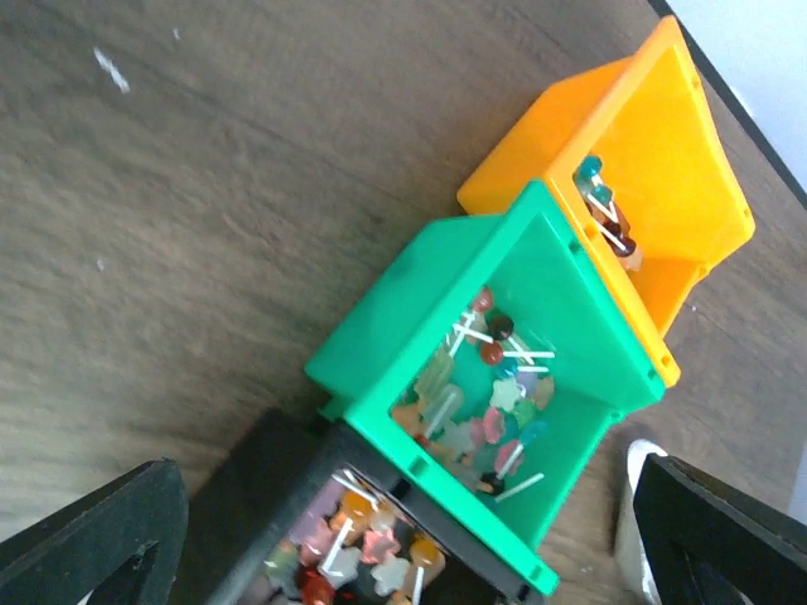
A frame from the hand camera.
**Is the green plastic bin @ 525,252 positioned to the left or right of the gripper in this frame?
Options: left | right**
right

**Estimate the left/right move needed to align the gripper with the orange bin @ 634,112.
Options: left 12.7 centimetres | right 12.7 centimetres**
right 12.7 centimetres

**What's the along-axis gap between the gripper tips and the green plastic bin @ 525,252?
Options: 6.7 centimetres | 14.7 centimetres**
14.7 centimetres

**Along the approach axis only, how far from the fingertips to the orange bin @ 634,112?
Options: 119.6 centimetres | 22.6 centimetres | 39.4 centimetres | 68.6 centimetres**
22.6 centimetres

